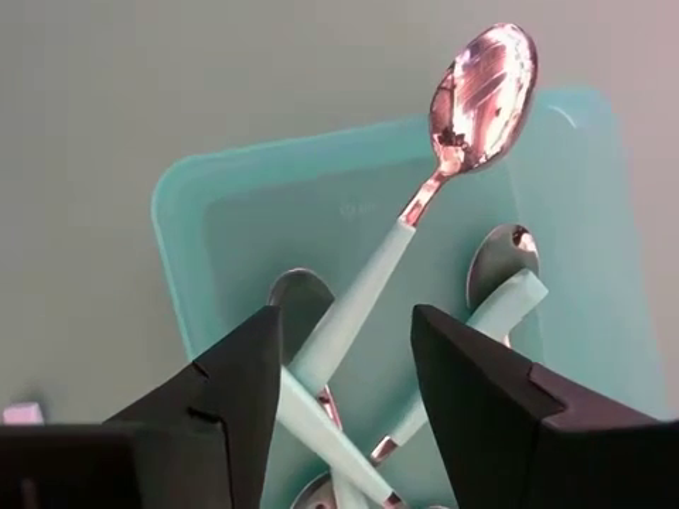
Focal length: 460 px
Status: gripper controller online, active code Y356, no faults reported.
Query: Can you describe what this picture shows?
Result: A black two-fingered gripper is above a teal container holding several shiny metal spoons with pale handles, on a grey surface.
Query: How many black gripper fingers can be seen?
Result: There are two black gripper fingers.
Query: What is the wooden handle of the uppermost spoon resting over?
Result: The handle isn't wooden; it is pale and smooth, and it lies over a teal plastic container.
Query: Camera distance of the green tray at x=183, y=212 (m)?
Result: 0.224
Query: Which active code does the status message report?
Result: Y356
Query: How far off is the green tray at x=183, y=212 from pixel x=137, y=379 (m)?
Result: 0.085
